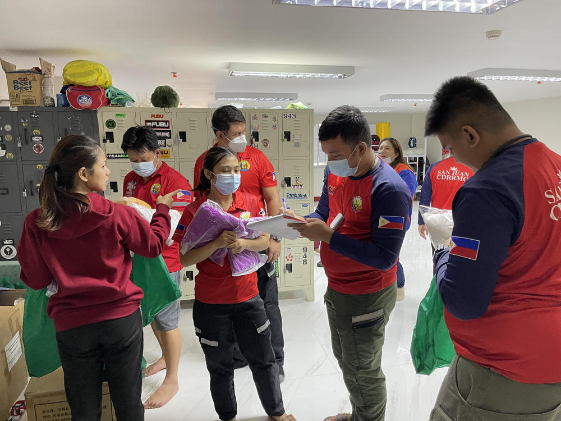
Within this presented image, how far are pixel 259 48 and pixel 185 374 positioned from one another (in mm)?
3578

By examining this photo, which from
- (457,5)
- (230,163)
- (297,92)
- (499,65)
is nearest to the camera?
(230,163)

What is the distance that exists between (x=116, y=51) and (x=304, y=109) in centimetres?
231

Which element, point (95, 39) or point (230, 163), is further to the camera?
point (95, 39)

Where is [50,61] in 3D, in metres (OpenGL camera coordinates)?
(-2.85, 1.85, -4.54)

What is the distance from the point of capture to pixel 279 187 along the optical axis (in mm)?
3945

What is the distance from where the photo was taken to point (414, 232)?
23.1 feet

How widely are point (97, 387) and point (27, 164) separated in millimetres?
3099

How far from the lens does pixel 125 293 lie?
4.97 feet

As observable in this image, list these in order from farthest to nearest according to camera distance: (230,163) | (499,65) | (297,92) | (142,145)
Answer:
(297,92) > (499,65) > (142,145) > (230,163)

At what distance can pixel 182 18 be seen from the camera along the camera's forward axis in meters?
3.25

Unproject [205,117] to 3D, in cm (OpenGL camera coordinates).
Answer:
(-79, 97, -382)

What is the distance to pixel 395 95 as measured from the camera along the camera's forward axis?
834 centimetres

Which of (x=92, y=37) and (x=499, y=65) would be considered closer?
(x=92, y=37)

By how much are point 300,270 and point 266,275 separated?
167 centimetres

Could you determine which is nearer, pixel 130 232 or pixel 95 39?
pixel 130 232

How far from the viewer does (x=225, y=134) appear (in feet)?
7.69

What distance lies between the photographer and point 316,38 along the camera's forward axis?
3.99 meters

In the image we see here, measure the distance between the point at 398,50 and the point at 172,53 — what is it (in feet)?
9.11

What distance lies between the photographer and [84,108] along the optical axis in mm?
3650

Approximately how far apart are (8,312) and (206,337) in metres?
1.53

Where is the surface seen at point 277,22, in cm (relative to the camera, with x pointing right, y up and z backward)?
(-2, 176, -342)

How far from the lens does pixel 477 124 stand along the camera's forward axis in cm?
100
